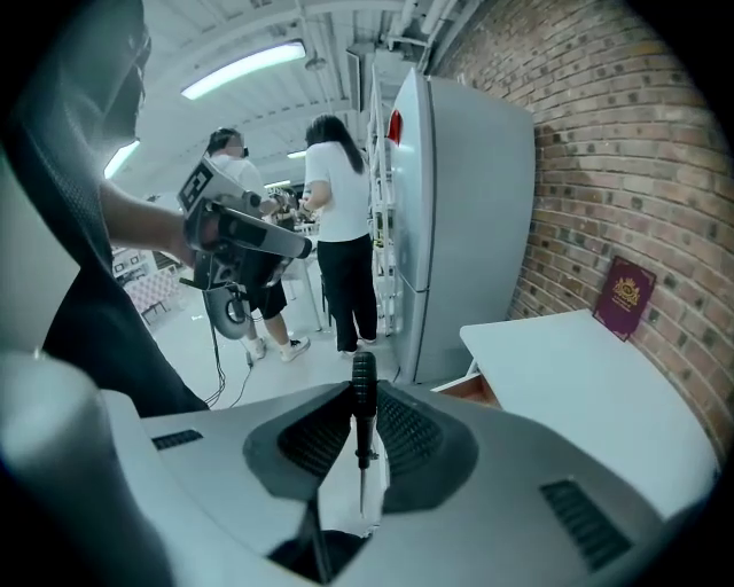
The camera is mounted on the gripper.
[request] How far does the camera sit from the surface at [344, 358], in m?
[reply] Approx. 1.169 m.
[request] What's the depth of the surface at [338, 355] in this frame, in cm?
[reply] Approx. 118.8 cm.
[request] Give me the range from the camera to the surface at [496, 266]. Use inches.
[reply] Approx. 24.9 in.
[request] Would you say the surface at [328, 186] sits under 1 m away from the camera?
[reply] Yes.
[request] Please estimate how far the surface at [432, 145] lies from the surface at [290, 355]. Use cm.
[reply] Approx. 138.4 cm.
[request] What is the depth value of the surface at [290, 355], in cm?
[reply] Approx. 115.9 cm.
